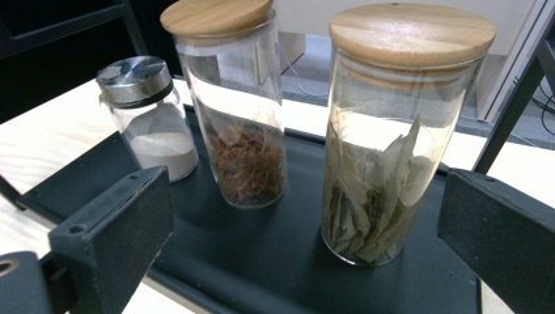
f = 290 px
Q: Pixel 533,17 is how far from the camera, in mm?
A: 1072 mm.
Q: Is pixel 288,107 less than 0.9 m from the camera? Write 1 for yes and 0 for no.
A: 1
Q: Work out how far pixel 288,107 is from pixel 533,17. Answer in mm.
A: 1260 mm.
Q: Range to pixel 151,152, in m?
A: 0.253 m.
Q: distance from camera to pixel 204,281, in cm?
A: 20.6 cm.
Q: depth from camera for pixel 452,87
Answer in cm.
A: 11.5 cm.
